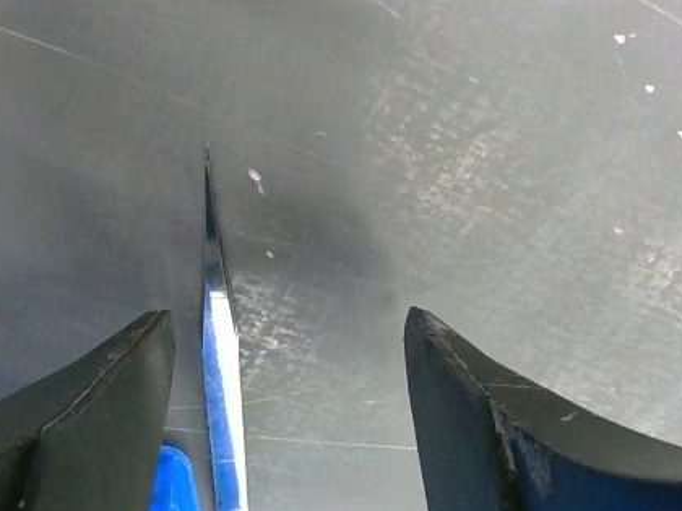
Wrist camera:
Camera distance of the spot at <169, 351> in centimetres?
14.2 centimetres.
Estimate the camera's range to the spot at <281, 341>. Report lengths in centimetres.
16.2 centimetres.
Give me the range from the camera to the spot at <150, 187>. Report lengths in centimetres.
14.0 centimetres.
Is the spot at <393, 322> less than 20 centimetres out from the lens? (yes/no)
Yes.
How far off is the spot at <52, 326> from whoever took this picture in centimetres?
15.0 centimetres.
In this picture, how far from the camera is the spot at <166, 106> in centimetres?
13.3 centimetres.
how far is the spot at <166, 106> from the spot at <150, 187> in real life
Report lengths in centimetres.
1.9 centimetres.
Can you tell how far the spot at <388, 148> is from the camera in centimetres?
14.5 centimetres.
